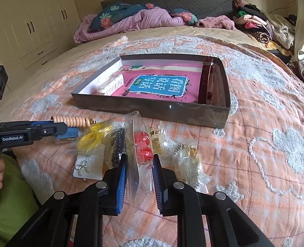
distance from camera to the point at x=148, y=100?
20.3 centimetres
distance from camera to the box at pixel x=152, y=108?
21.3 centimetres
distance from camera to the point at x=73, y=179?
16.7 centimetres
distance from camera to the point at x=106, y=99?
23.2 centimetres
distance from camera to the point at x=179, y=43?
57.4 centimetres
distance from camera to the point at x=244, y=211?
10.7 centimetres
